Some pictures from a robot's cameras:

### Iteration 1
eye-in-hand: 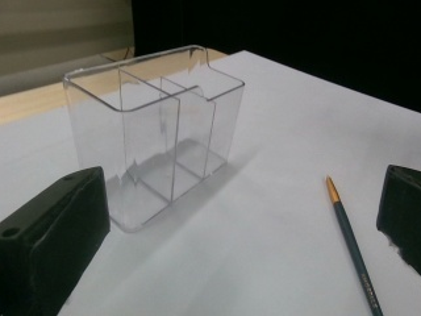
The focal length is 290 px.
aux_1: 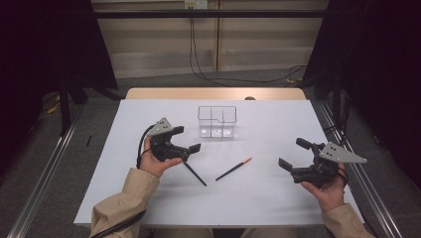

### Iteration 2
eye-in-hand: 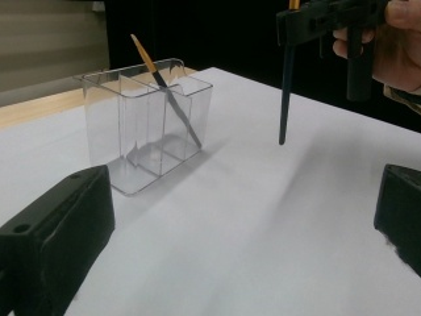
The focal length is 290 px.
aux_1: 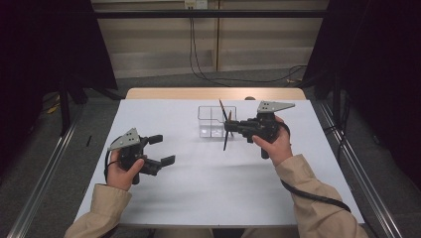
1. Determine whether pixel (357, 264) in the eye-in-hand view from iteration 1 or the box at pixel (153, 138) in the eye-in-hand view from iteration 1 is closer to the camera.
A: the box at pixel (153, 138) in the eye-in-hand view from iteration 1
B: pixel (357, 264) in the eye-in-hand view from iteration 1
A
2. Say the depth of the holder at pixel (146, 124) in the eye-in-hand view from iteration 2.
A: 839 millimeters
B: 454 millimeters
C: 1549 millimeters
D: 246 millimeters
D
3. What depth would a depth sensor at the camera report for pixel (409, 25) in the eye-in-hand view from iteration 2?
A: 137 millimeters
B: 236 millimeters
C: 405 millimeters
B
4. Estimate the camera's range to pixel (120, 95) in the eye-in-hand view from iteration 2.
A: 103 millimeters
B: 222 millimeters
B
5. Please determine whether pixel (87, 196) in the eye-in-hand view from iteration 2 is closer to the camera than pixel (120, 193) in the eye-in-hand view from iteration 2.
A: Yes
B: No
A
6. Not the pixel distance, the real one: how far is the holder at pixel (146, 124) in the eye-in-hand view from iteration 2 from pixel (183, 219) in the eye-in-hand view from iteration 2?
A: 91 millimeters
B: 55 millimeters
A
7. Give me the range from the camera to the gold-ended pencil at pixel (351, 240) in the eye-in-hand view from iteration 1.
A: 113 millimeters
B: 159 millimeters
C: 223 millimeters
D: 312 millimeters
C
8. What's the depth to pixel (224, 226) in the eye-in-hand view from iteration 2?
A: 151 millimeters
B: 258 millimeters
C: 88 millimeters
B
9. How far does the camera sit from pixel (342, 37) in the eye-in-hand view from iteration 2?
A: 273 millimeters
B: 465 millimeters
A
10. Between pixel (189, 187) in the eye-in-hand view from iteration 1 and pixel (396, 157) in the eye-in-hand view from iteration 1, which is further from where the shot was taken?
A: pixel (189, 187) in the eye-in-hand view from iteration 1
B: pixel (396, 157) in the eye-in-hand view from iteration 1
B
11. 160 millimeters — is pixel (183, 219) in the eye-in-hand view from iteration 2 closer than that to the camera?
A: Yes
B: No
B
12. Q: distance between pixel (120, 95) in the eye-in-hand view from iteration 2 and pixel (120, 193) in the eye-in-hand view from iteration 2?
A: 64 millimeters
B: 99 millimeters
B
